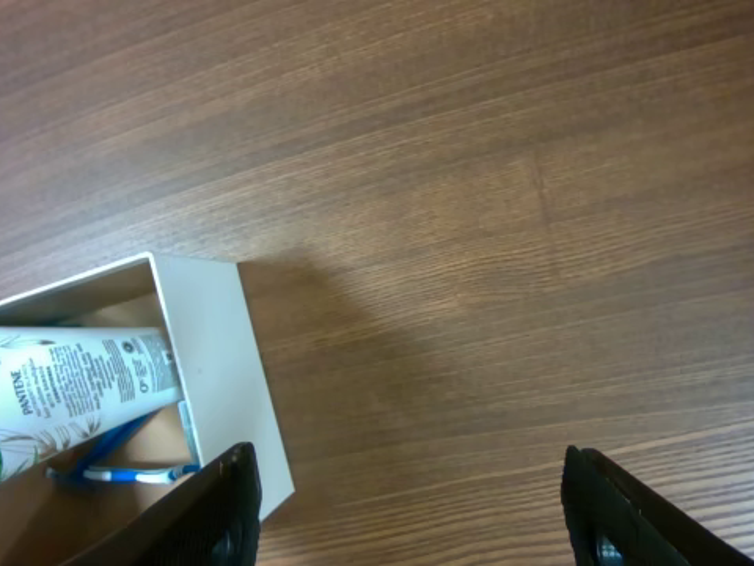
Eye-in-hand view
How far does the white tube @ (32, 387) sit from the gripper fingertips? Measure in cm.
About 24 centimetres from the white tube @ (32, 387).
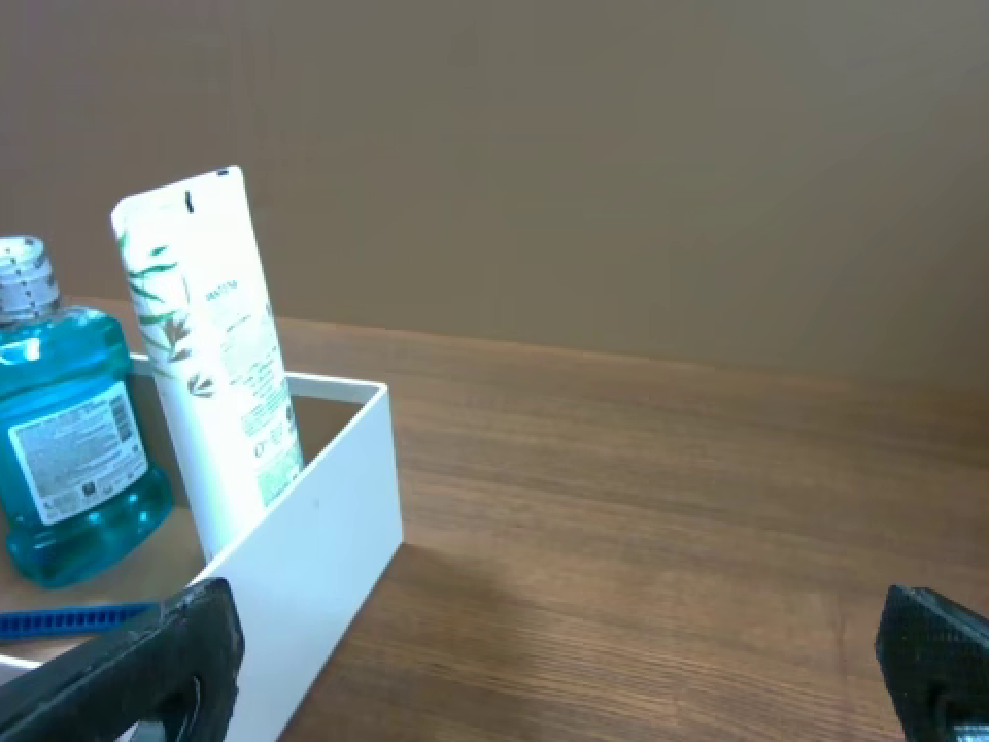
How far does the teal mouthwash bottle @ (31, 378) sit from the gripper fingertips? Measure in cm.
About 33 centimetres from the teal mouthwash bottle @ (31, 378).
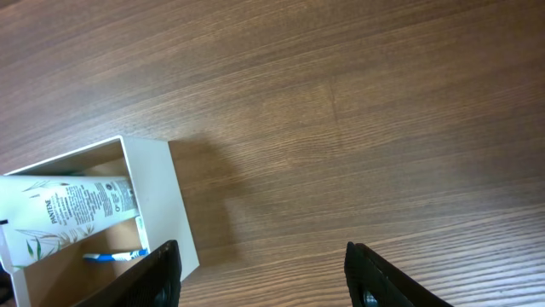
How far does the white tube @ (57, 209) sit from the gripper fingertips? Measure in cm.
About 24 centimetres from the white tube @ (57, 209).
